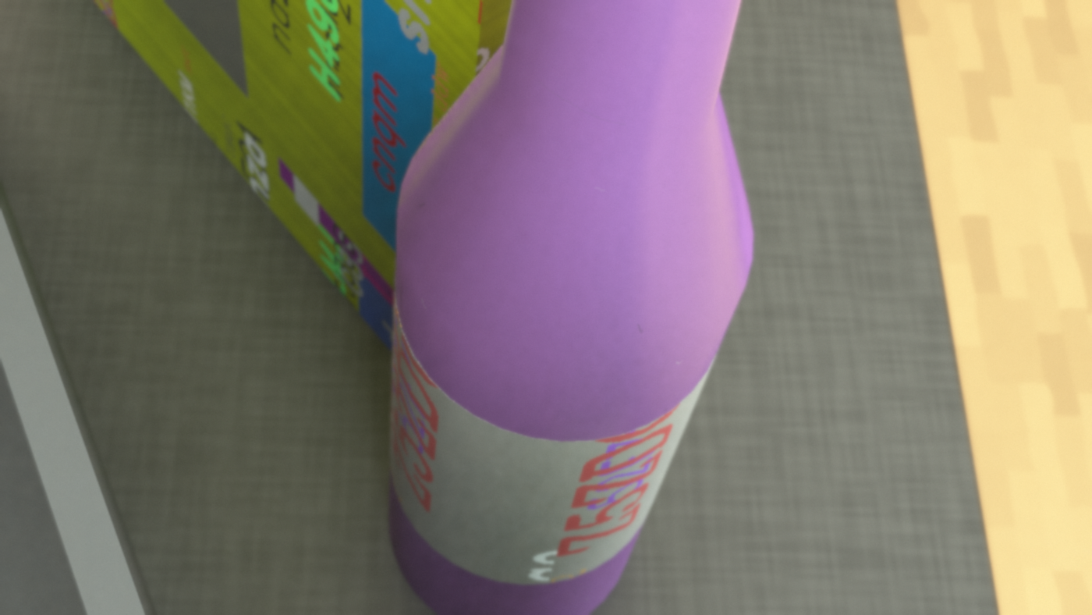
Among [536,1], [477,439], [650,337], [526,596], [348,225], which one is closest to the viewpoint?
[536,1]

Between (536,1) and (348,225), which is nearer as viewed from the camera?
(536,1)

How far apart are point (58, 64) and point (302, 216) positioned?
0.09 meters

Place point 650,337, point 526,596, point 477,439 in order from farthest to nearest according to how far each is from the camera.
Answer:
point 526,596 > point 477,439 > point 650,337

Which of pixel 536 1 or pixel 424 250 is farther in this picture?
pixel 424 250

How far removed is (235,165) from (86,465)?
0.759 ft

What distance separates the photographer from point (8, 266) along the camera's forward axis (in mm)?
209

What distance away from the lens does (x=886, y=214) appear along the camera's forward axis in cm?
43.5

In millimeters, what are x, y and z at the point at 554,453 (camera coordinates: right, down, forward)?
(1, 25, 269)

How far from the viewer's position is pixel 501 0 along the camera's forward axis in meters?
0.26

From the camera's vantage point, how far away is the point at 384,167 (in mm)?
329

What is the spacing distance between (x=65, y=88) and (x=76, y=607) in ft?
0.49

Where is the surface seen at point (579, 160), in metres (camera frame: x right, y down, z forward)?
(0.005, -0.021, 0.217)

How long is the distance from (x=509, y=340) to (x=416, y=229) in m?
0.02

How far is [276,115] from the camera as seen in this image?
368 millimetres

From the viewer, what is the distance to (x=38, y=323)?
205 mm

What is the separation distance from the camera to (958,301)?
1.24 meters

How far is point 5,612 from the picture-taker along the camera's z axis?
0.35 metres

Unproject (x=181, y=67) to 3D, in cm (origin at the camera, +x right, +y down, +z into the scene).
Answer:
(-9.6, -6.3, 40.9)

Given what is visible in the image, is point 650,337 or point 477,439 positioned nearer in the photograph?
point 650,337

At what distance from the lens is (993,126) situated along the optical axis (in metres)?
1.33

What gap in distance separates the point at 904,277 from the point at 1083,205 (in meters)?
0.95

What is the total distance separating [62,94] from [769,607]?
234 millimetres
